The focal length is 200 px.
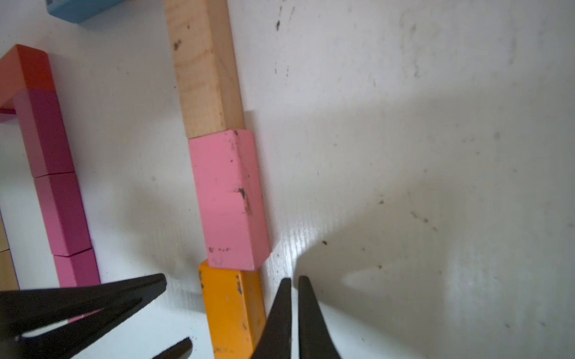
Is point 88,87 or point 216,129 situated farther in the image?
point 88,87

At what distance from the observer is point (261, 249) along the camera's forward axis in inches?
3.82

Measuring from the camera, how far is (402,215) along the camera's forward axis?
0.082 metres

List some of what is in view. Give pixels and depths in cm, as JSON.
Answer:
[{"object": "orange block", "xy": [232, 310], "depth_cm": 10.1}, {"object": "pink block", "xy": [229, 199], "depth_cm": 9.1}, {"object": "white tabletop", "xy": [404, 124], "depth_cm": 7.7}, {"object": "bare wooden block", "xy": [202, 68], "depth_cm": 8.7}]

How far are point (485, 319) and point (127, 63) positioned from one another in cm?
21.5

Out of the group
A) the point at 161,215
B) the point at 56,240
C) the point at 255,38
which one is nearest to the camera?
the point at 255,38

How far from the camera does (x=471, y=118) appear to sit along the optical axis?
7.0cm

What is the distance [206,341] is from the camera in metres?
0.135

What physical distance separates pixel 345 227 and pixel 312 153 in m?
0.035

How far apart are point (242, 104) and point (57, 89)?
0.557ft

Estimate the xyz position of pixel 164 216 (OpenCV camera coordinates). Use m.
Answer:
(-0.082, 0.024, 0.131)

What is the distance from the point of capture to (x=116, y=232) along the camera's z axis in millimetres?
153

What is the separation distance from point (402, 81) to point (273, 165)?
0.062 metres

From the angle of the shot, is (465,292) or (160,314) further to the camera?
(160,314)

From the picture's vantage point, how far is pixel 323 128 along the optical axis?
0.087 meters

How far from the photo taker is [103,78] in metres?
0.134

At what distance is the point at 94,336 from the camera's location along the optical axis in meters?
0.107

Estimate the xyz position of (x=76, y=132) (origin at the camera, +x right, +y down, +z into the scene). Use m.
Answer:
(-0.166, -0.032, 0.155)
